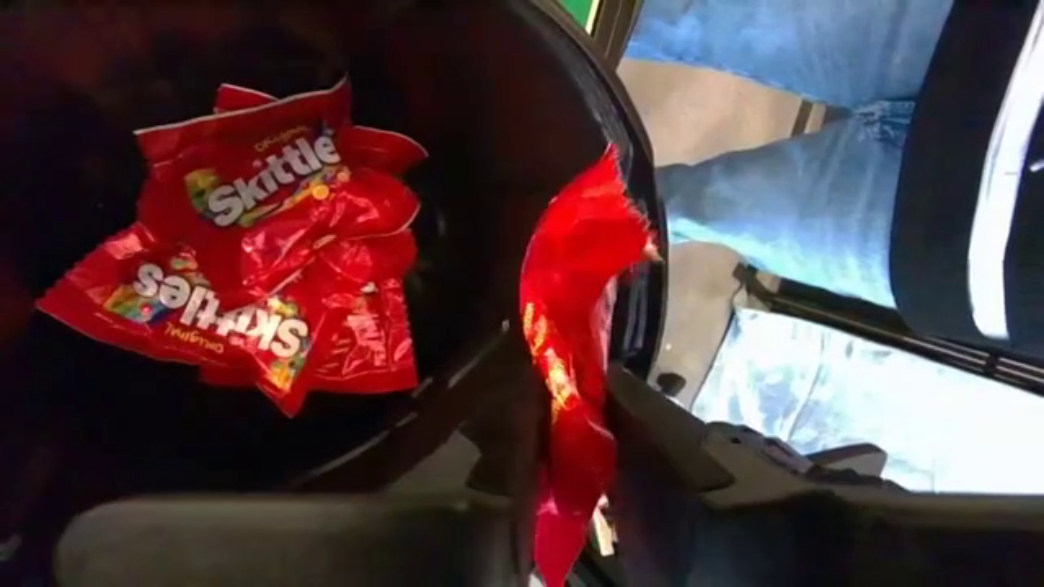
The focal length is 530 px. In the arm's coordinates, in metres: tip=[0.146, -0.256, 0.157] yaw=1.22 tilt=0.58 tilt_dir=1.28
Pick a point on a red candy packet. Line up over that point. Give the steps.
Red candy packet: at (570, 326)
Where the gripper would land: (384, 270)
Error right in the picture ≈ -0.009 m (measured parallel to the ground, though from here the point appears right of the landing spot)
Error up in the picture ≈ 0.020 m (measured parallel to the ground, though from here the point appears below the landing spot)
Picture right, in the arm's axes = (cos(yaw), sin(yaw)) = (cos(1.22), sin(1.22)) = (0.344, 0.939)
Picture up, in the arm's axes = (-sin(yaw), cos(yaw)) = (-0.939, 0.344)
Move = error right * picture right + error up * picture up = -0.009 * (0.344, 0.939) + 0.020 * (-0.939, 0.344) = (-0.022, -0.002) m
New position = tip + move = (0.146, -0.256) + (-0.022, -0.002) = (0.124, -0.258) m
Distance to move = sqrt((-0.022)^2 + (-0.002)^2) = 0.022 m
Lined up already (within 0.02 m)? 0.022 >= 0.02, so no
